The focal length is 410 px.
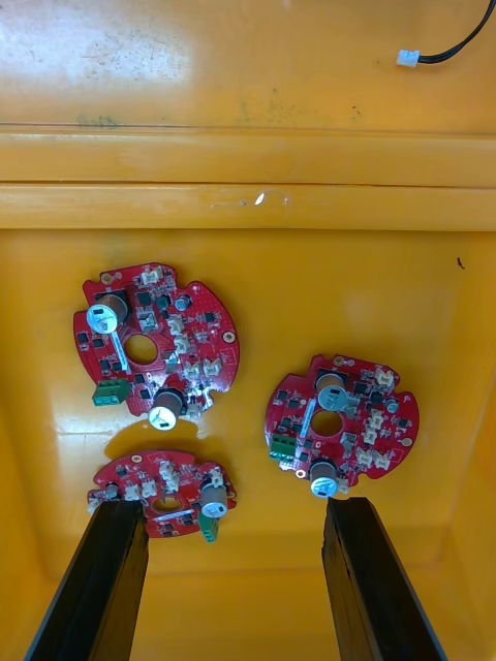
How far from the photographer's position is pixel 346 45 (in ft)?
0.58

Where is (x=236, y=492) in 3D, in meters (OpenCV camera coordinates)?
(-0.001, 0.118, 0.278)

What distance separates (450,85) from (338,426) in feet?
0.62

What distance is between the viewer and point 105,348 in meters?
0.23

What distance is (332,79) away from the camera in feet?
0.60

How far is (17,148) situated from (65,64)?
0.243 feet

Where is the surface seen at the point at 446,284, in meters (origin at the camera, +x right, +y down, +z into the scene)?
(0.116, -0.020, 0.224)

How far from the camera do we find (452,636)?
280 millimetres

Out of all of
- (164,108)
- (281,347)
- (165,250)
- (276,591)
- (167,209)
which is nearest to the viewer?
(167,209)

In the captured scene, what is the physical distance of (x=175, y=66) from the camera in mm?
178

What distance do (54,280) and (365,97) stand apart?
0.18 metres

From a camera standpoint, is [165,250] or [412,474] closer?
[165,250]

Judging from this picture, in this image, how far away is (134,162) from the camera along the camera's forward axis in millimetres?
133

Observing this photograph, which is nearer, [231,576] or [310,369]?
[310,369]

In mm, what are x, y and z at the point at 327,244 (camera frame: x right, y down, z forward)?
(46, -40, 212)

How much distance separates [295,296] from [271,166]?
0.10 metres

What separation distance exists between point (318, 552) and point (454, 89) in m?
0.30

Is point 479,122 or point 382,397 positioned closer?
point 479,122

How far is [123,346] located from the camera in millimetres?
224

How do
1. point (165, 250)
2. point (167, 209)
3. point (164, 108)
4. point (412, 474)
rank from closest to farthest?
point (167, 209) → point (164, 108) → point (165, 250) → point (412, 474)

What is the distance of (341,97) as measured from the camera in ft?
0.61

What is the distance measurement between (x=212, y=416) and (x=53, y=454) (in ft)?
0.35

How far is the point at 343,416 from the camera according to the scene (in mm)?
245
